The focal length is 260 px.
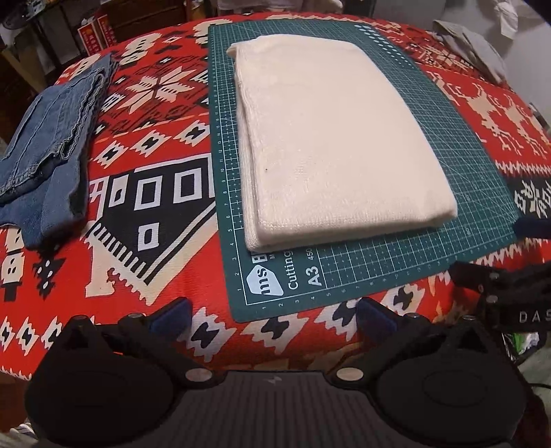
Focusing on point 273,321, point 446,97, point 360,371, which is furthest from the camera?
point 446,97

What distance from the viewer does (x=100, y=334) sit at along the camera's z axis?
0.247ft

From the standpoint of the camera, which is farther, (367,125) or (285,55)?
(285,55)

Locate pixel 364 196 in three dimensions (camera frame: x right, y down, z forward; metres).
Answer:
(0.051, -0.026, 0.140)

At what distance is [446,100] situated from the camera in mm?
243

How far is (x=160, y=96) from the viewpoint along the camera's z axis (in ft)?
0.764

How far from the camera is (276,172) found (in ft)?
0.462

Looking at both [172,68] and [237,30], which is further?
[237,30]

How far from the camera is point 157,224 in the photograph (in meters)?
0.173

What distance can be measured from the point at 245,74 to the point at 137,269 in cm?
16.7

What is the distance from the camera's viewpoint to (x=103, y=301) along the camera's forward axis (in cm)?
15.0

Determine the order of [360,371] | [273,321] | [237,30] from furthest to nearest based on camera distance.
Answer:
[237,30], [273,321], [360,371]

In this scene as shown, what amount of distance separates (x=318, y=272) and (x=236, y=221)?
0.065 m

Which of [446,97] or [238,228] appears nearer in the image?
[238,228]

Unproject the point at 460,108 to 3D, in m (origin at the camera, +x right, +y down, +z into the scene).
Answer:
(0.248, -0.177, 0.243)

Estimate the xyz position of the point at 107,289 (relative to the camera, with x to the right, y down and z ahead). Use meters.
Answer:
(-0.121, 0.035, 0.154)

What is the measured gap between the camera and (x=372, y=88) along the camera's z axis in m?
0.176

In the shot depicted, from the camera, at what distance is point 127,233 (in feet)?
0.558

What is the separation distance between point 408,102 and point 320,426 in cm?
30.9

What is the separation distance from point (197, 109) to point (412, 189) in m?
0.204

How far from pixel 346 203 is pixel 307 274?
51 mm

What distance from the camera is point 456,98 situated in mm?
254

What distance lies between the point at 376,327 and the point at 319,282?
5.1cm
